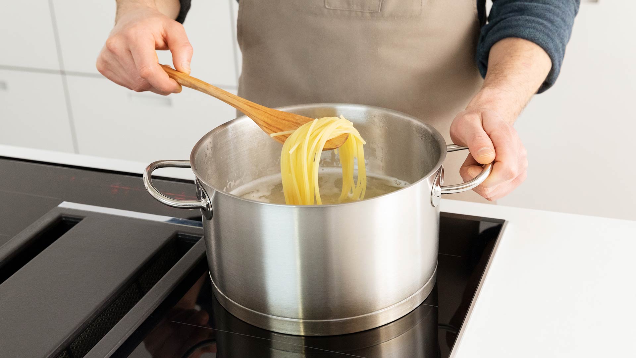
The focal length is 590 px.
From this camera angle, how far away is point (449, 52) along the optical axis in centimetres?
111

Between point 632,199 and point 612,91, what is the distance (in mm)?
395

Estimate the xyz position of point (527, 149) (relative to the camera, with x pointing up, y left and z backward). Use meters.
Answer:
(0.10, -0.74, -2.07)

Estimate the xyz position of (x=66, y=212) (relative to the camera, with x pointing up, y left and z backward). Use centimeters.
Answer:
(-5, 37, -86)

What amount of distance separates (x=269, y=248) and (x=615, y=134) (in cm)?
176

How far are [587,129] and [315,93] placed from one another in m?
1.24

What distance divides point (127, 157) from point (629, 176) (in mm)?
2048

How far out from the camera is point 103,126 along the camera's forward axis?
2.67 m

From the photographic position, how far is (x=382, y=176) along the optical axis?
91cm

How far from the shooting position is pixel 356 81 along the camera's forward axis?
3.67 ft

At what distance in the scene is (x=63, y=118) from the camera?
2.72 m

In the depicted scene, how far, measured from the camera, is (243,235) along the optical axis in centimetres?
59

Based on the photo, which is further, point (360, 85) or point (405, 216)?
point (360, 85)

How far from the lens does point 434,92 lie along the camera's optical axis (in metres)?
1.13

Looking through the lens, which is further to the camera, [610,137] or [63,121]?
[63,121]

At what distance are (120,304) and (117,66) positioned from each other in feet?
1.29

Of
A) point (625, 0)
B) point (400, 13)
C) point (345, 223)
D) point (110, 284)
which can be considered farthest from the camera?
point (625, 0)

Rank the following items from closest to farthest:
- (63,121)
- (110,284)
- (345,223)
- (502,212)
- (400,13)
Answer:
1. (345,223)
2. (110,284)
3. (502,212)
4. (400,13)
5. (63,121)

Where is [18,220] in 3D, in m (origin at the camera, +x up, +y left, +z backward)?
(-0.06, 0.44, -0.87)

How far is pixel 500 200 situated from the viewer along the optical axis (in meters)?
2.20

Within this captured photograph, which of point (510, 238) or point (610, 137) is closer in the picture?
point (510, 238)

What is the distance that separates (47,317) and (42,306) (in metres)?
0.02

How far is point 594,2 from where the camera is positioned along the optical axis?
6.01ft
